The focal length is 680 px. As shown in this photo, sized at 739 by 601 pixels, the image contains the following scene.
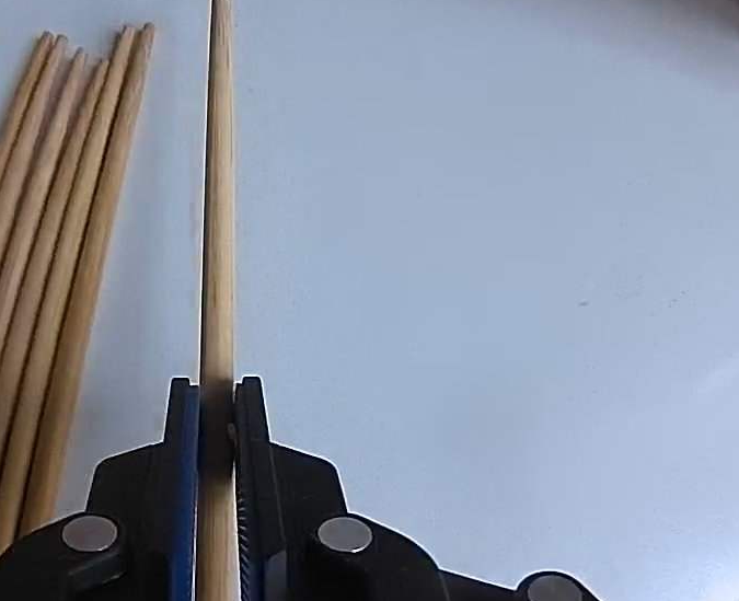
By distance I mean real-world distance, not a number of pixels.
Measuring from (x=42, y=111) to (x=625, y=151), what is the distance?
0.614ft

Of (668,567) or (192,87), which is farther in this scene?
(192,87)

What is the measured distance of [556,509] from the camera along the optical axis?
157 mm

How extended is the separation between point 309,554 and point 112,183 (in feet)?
0.443

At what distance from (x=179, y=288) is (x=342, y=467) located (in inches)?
2.48

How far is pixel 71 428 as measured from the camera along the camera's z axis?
154 mm

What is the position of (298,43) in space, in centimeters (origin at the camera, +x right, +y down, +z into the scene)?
(-2.1, -8.4, 21.0)

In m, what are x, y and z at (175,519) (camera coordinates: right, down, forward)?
(-0.023, 0.028, 0.080)

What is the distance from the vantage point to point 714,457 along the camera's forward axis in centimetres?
16.5

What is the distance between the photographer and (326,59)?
0.208 meters

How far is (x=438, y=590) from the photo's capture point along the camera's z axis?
0.072 metres

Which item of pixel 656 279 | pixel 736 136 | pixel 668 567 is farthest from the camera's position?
pixel 736 136

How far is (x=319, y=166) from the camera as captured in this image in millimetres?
190

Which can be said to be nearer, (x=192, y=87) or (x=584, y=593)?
(x=584, y=593)

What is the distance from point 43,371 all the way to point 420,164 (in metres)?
0.119

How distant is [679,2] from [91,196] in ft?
0.775

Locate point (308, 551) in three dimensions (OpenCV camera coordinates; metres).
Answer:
(-0.006, 0.031, 0.079)

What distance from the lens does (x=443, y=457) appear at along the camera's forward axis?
0.526 ft

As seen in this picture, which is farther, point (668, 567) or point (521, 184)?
point (521, 184)

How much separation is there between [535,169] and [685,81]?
0.264 feet

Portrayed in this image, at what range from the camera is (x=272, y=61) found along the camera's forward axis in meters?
0.205

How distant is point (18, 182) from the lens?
17.7 centimetres

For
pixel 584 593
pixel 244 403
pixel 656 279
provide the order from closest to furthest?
pixel 584 593
pixel 244 403
pixel 656 279
